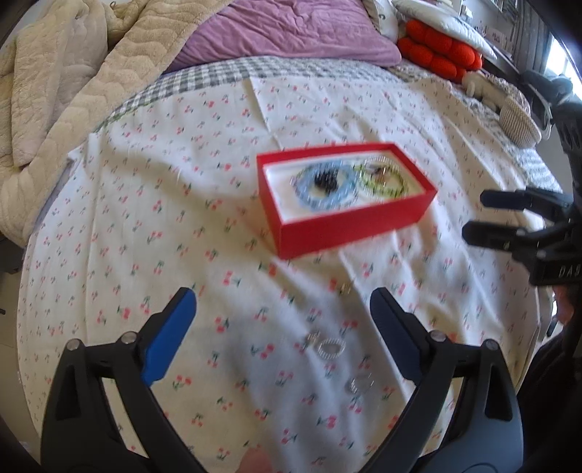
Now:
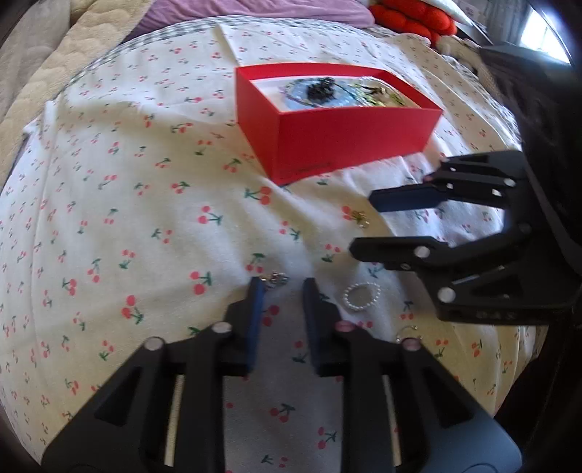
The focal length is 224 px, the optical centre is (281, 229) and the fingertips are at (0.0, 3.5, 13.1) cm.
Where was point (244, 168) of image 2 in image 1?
[259, 247]
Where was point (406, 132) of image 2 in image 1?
[401, 213]
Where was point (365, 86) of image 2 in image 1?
[369, 166]
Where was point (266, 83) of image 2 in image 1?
[281, 169]
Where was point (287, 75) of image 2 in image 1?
[300, 159]
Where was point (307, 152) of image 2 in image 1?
[305, 242]
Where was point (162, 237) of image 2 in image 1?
[197, 291]
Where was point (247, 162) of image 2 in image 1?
[262, 240]
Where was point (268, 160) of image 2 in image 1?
[277, 241]
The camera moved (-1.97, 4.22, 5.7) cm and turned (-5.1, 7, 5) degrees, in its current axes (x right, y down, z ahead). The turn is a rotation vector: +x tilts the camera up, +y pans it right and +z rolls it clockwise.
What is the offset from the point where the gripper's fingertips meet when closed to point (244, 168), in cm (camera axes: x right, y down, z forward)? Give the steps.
In image 1: (259, 247)
Lens distortion: small
Without the rotation = (259, 247) rotated by (5.1, -7, -5) degrees = (232, 230)
Shift in y = 230 - 168 = 62 px
Pixels from centre = 230 - 229 = 1 px
Depth = (focal length · move down - pixels from centre · move ahead) / shift = (224 · 4.22 - 1 · 5.7) / 62 = (945.28 - 5.7) / 62 = 939.58 / 62 = 15.2 cm
Right of the camera = (x - centre x) · depth / focal length = (244 - 281) · 15.2 / 224 = -2.5 cm
Down from the camera = (y - centre y) · depth / focal length = (168 - 229) · 15.2 / 224 = -4.1 cm
Offset = (right, down, depth) - fingertips = (-2.5, -4.1, 15.2) - (0.0, 3.5, 13.1) = (-2.5, -7.6, 2.1) cm
Between the fingers? no
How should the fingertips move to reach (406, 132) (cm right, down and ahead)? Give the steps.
In image 1: (401, 213)
Lens distortion: too large to triangulate
Estimated depth ≈ 16.0 cm
Right of the camera ≈ 10.9 cm
Down from the camera ≈ -8.4 cm
Offset = (right, down, depth) - fingertips = (10.9, -8.4, 16.0) - (0.0, 3.5, 13.1) = (10.9, -11.9, 2.9) cm
Between the fingers? no
